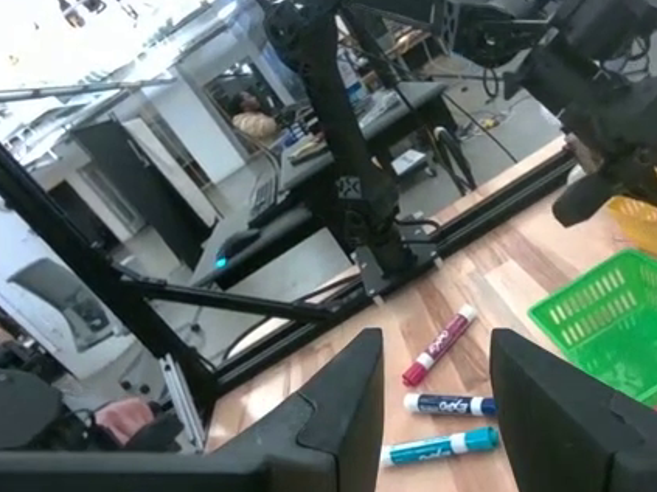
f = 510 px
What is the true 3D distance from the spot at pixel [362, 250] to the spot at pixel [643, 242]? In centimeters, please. Just about 42.9 cm.
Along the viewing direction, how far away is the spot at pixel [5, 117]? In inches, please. I'd say 157.8 in.
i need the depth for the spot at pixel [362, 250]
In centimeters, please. Around 81.6 cm.
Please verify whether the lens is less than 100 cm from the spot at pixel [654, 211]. yes
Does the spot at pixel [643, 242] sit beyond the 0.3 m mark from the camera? yes
